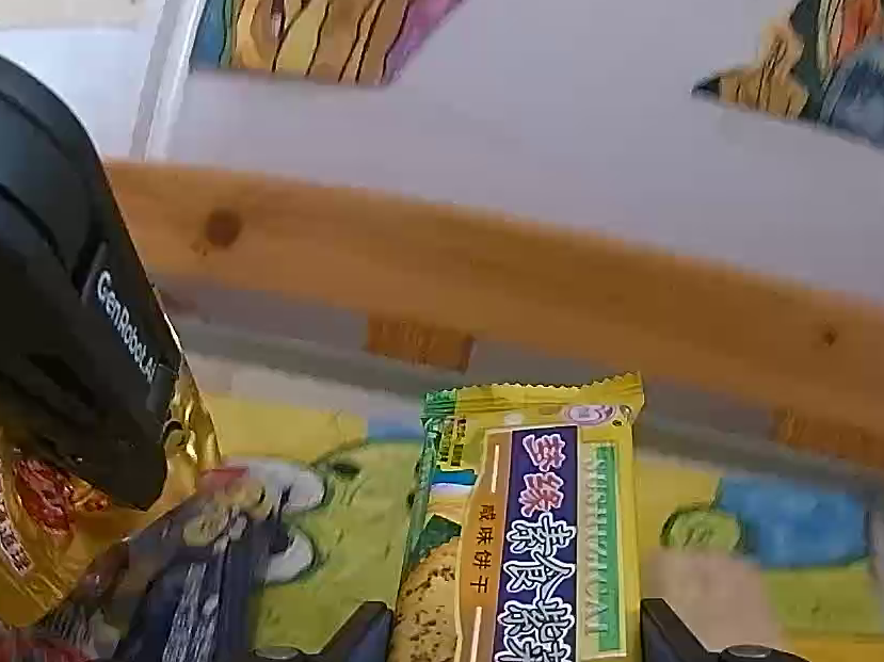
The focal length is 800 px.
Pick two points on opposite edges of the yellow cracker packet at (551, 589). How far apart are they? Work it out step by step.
Physical size ≈ 4.4 cm
Edge pixels: (398, 601), (638, 583)
Size in pixels = √((638 - 398)² + (601 - 583)²) = 241 px
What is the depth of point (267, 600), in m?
0.233
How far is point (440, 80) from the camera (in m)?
0.402
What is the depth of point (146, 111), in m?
0.429
